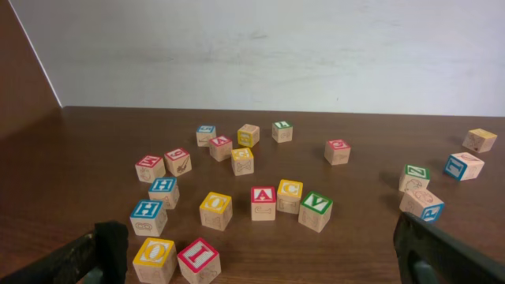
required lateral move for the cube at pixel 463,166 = right
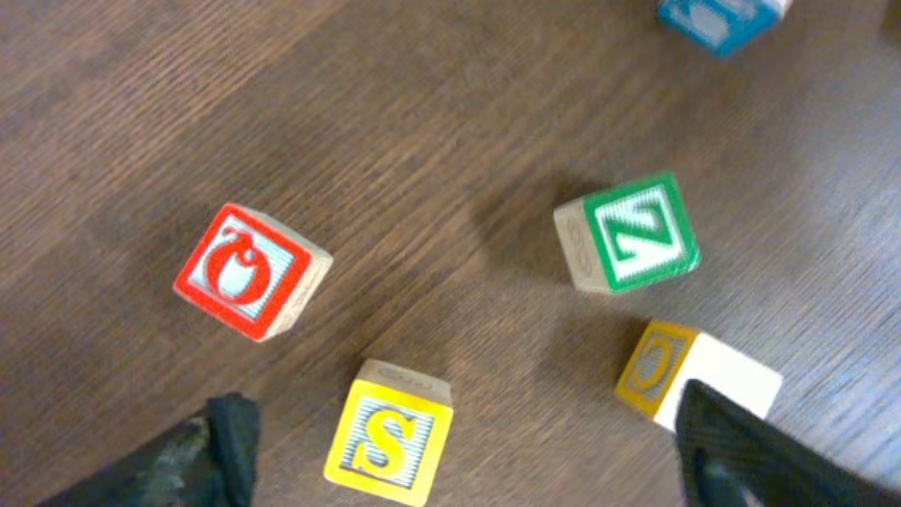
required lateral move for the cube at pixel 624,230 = right
